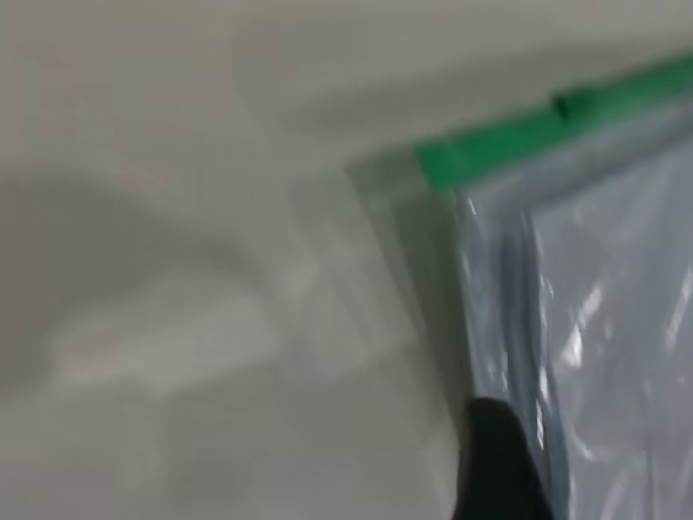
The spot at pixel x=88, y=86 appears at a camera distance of 17 centimeters.
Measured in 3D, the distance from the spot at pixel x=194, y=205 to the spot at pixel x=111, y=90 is 3 centimeters.
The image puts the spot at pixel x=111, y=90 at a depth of 17 centimeters.
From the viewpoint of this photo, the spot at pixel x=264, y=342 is 18 centimeters away.
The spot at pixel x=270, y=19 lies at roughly 19 centimeters from the camera.
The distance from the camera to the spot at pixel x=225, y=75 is 18 centimeters.
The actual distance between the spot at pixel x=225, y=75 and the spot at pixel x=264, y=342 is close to 7 centimeters.
